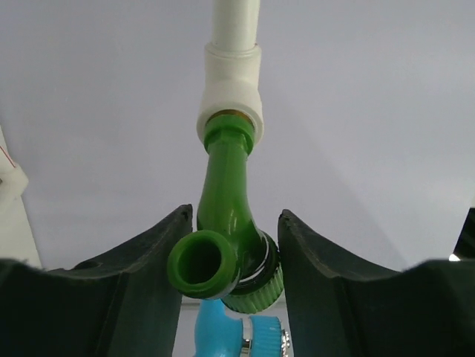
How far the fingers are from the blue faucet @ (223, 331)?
0.127 m

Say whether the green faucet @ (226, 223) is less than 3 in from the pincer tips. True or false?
true

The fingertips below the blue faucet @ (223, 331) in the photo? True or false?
false

